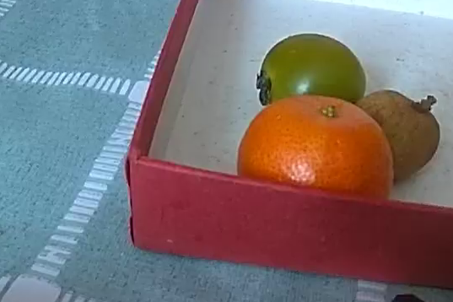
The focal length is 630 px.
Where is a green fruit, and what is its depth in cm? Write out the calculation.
Location: (311, 68)
Edge pixels: (259, 70), (362, 67)
Span in the image = √((362 − 259)² + (70 − 67)²) = 103 px
True span ≈ 3.5 cm
Depth = focal length × true span ÷ span in the image = 630 × 3.5 ÷ 103 = 21.4 cm
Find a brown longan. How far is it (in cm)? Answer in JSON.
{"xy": [401, 130], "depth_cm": 18.7}
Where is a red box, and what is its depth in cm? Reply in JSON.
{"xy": [407, 236], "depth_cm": 15.3}
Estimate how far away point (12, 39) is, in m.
0.28
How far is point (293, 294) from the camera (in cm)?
16.7
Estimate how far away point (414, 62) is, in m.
0.26
